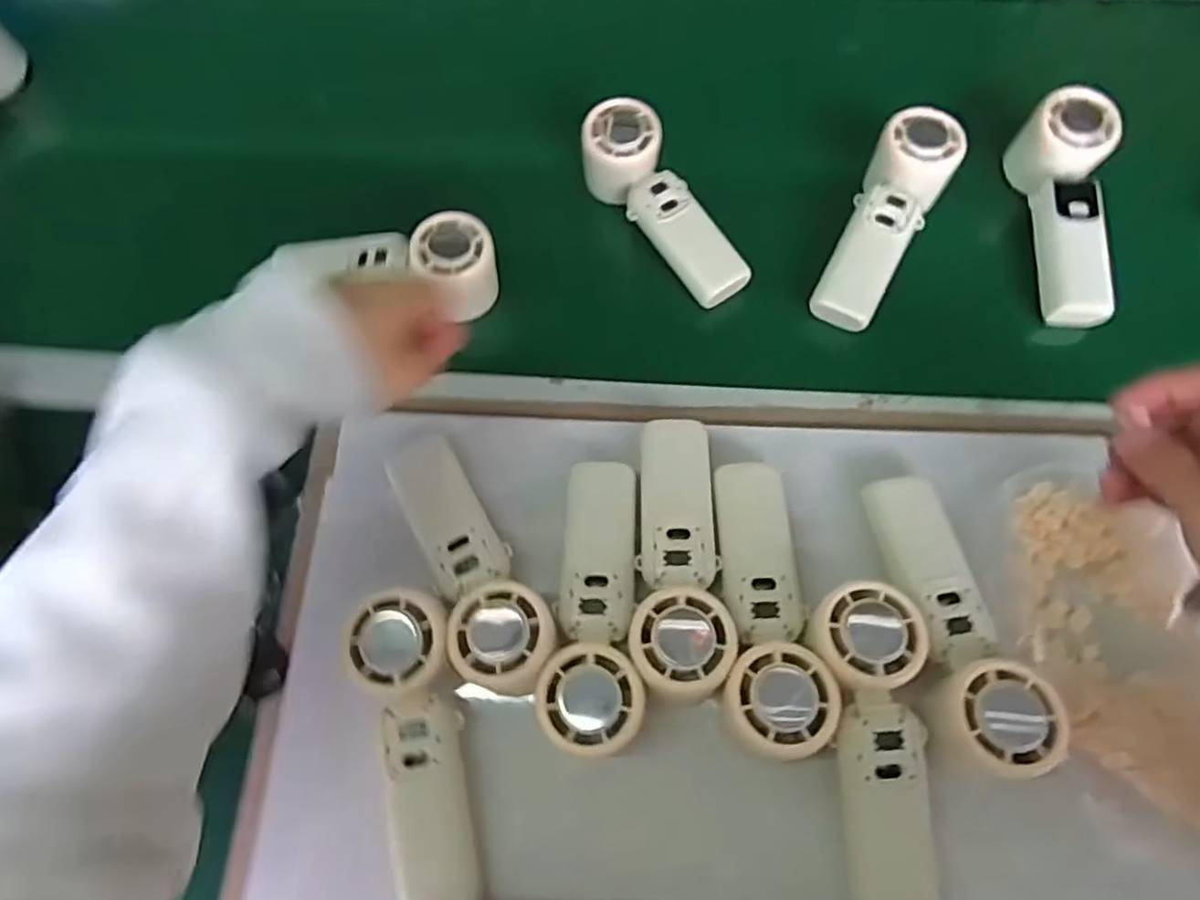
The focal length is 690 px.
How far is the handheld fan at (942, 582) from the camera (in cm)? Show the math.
Opposite edges: (864, 486), (1039, 777)
True size ≈ 18.9 cm
Apparent size = sqrt((1039 - 864)^2 + (777 - 486)^2) = 340 px
Distance from the camera = focal length * true size / apparent size = 690 * 18.9 / 340 = 38.4 cm
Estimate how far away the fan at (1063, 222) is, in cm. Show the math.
Opposite edges: (1066, 85), (1055, 326)
True size ≈ 17.7 cm
Apparent size = sqrt((1066 - 1055)^2 + (326 - 85)^2) = 241 px
Distance from the camera = focal length * true size / apparent size = 690 * 17.7 / 241 = 50.7 cm
